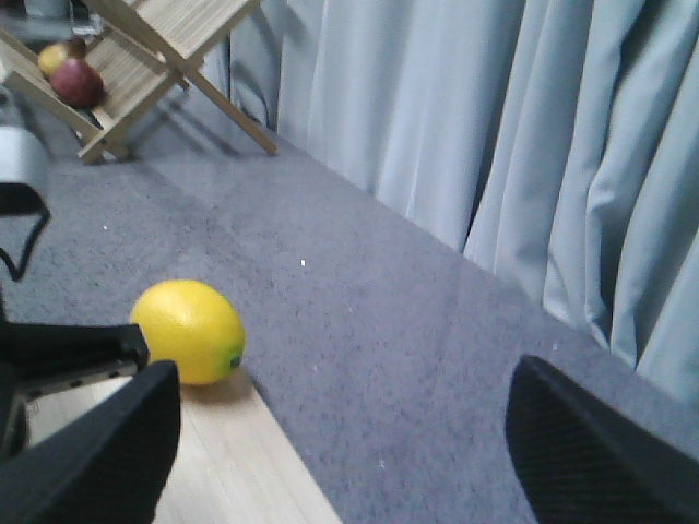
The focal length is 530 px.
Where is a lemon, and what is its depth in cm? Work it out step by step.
Position in the image: (190, 324)
Edges: (165, 281), (216, 380)
Size in pixels = sqrt((216 - 165)**2 + (380 - 281)**2) = 111 px
Actual size ~ 7.7 cm
Depth = focal length * actual size / size in pixels = 530 * 7.7 / 111 = 36.8 cm
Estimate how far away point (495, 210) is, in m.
0.602
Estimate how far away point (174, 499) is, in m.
0.298
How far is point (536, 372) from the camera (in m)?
0.104
